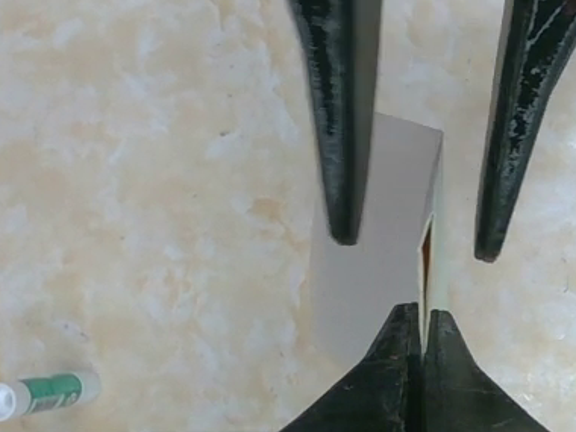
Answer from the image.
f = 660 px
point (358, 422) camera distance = 0.08 metres
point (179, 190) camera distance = 0.45 metres
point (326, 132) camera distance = 0.12 metres
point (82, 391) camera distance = 0.44 metres
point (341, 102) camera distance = 0.12 metres
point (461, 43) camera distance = 0.41 metres
